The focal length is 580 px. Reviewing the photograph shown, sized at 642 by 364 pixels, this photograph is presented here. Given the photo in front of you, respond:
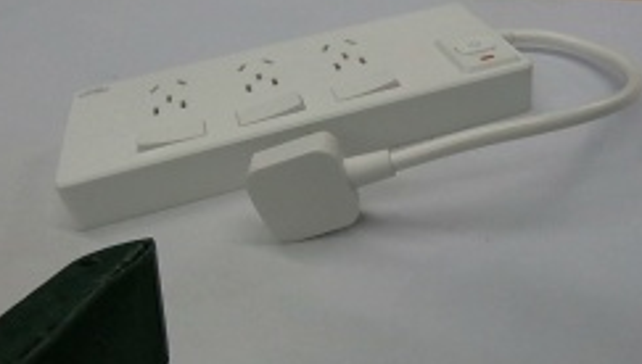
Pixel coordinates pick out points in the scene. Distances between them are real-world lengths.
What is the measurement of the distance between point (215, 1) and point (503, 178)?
11.87 inches

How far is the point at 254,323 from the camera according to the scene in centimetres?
19.6

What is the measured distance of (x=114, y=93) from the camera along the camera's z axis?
0.30m

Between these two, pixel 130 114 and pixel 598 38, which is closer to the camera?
pixel 130 114

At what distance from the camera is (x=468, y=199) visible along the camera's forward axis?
0.747 ft

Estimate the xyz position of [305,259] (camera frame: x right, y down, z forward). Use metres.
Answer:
(-0.005, 0.030, 0.216)

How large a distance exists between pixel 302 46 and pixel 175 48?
0.12 metres

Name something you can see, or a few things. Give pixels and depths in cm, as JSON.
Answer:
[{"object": "plug", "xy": [305, 185], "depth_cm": 21.0}, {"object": "strip", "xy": [294, 109], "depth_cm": 25.5}]

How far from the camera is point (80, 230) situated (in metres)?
0.25

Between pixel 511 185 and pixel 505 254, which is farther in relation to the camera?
pixel 511 185

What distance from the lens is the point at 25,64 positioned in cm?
41.5

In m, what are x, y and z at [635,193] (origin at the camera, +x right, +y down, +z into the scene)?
(0.123, 0.004, 0.214)

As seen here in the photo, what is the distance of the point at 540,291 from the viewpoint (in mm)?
184

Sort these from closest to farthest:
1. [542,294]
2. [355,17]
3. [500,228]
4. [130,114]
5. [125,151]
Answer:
[542,294] < [500,228] < [125,151] < [130,114] < [355,17]

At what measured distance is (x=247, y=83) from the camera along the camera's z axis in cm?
28.4

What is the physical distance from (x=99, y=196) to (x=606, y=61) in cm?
24.7

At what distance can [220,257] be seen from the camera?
0.23 m

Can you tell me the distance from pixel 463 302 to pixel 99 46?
0.34 meters
